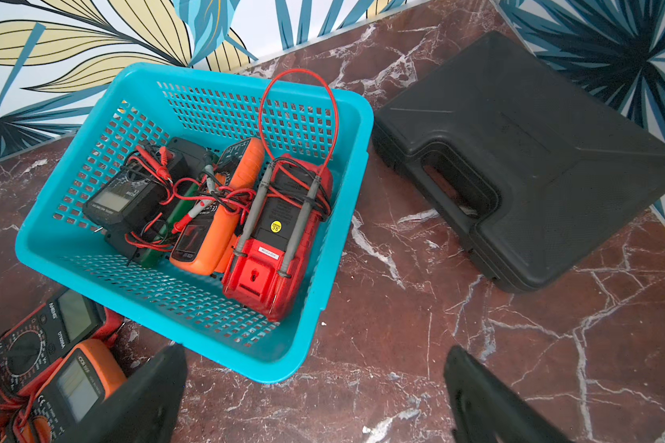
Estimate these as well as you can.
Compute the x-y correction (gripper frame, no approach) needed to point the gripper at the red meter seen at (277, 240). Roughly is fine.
4cm to the left, then 8cm down
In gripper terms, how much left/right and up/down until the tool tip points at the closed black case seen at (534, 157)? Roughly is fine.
22cm to the right, then 1cm up
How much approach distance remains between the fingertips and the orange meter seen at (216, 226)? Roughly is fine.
19cm
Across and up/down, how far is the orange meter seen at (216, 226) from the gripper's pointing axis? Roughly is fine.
11cm to the left, then 6cm down
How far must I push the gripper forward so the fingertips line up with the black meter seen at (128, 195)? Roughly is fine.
23cm
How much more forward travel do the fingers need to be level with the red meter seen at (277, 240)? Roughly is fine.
19cm
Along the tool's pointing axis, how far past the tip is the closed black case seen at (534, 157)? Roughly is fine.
20cm
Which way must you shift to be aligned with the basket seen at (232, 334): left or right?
Left
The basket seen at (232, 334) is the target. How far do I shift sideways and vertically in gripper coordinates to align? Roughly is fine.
7cm to the left, then 12cm down
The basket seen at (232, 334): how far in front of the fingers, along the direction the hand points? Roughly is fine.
11cm
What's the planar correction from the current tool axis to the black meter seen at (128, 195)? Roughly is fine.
22cm to the left, then 4cm down
